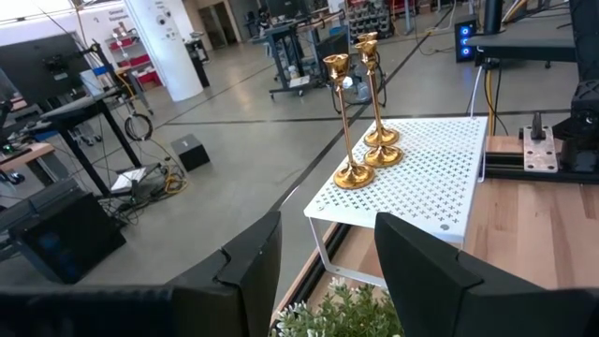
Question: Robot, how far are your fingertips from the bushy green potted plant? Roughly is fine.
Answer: 203 mm

